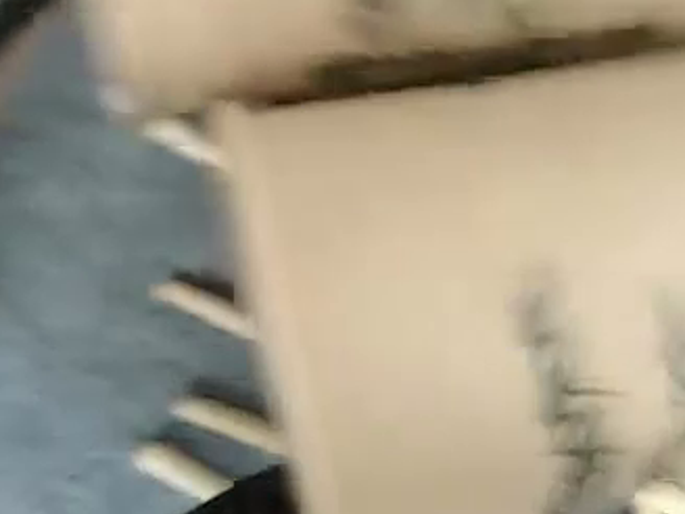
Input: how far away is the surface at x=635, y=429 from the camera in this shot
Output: approx. 117 millimetres
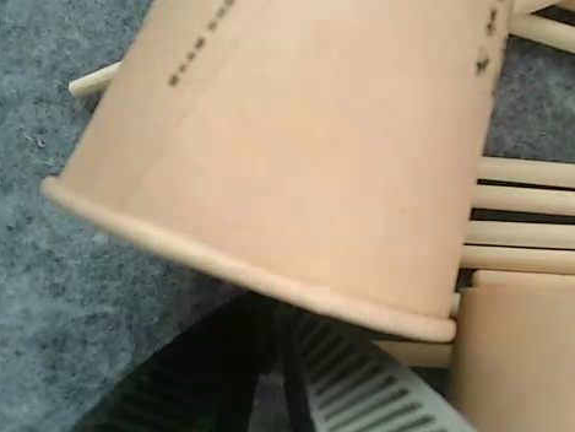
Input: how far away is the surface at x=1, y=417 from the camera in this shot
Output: approx. 142 millimetres
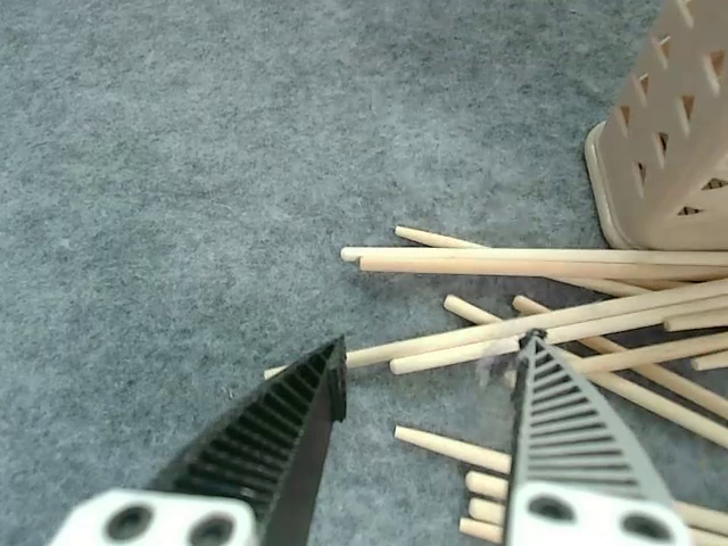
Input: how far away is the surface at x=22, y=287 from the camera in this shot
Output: approx. 208 millimetres
